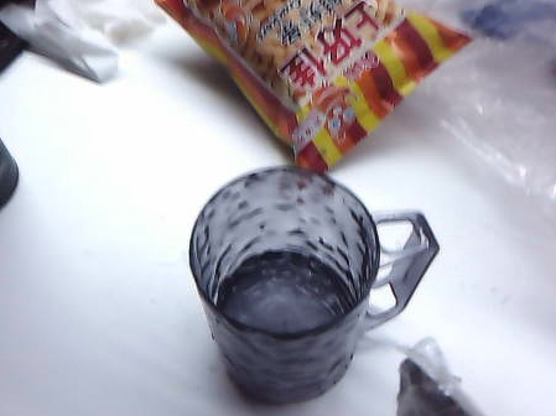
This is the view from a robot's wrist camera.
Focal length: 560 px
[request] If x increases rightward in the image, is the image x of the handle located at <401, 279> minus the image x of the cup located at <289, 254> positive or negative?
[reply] Positive.
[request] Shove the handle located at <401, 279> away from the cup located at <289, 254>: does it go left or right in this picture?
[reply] Right.
